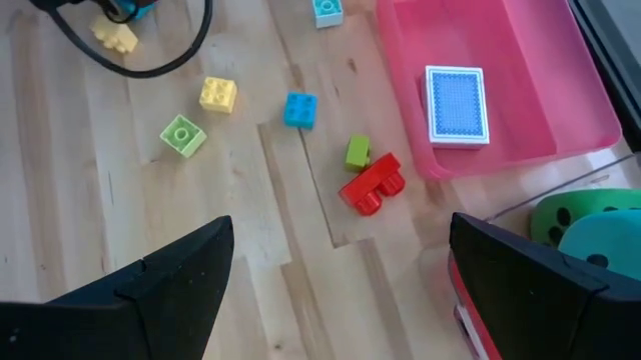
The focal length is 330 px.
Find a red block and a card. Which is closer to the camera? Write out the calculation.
Red block: at (371, 185), depth: about 32.0 cm
Card: at (456, 104), depth: about 35.5 cm
Depths: 32.0 < 35.5
Answer: red block
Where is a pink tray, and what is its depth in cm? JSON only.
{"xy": [571, 120], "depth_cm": 35.0}
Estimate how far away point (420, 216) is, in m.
0.345
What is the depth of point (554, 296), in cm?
6.6
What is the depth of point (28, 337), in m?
0.038
